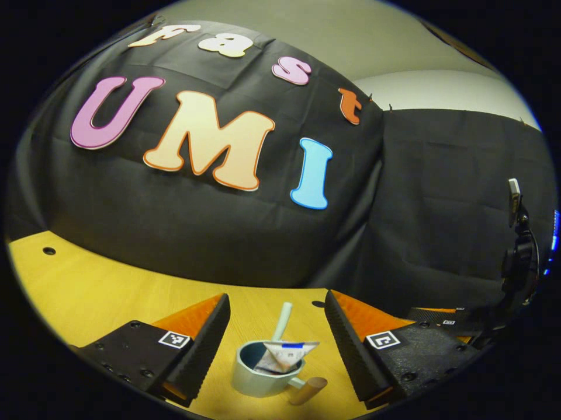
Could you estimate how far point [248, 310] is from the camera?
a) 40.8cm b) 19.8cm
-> a
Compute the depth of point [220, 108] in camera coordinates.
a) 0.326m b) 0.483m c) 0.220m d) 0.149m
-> b
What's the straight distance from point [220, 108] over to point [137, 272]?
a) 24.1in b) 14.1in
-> a
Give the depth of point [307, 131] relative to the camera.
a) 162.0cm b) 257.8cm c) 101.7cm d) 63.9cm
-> d
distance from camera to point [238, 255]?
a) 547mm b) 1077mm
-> a
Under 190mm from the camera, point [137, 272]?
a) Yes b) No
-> b
